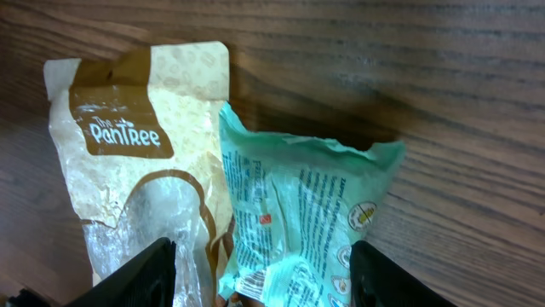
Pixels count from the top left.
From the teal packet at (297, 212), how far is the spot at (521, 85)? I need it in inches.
The Euclidean distance from the teal packet at (297, 212) to the spot at (521, 85) measures 3.7in.
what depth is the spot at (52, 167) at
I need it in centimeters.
The range from the camera to the spot at (52, 167) is 24.4cm.
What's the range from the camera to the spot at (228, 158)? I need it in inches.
In this image, the depth of the spot at (228, 158) is roughly 4.8in.
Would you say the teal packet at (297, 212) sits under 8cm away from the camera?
No
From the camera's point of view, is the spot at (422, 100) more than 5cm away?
Yes
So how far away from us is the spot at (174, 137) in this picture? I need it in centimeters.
The camera is separated from the spot at (174, 137) by 15.7cm.
